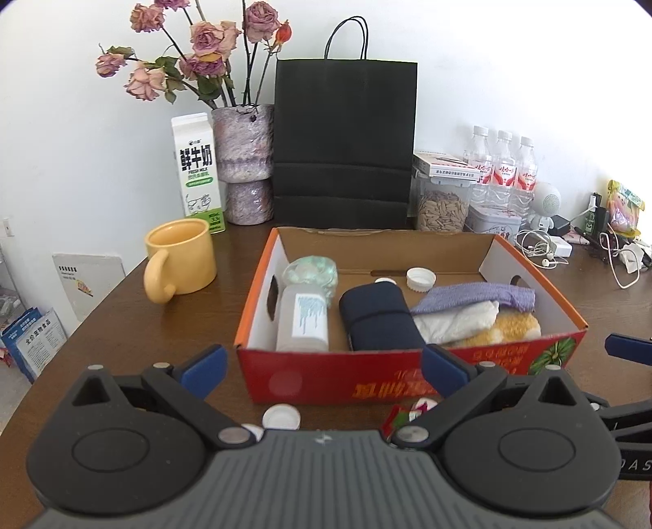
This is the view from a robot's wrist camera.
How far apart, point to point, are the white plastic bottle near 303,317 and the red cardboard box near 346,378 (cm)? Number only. 6.2
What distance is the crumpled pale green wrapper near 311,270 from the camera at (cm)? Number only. 33.5
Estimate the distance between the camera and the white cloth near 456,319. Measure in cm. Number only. 27.6
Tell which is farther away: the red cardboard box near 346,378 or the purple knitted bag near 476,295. purple knitted bag
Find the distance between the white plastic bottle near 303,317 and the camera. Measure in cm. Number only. 25.0
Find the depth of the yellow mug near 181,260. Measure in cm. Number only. 36.3
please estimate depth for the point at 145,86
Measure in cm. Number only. 36.2
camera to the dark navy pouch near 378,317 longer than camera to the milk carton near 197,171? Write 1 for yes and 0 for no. 0
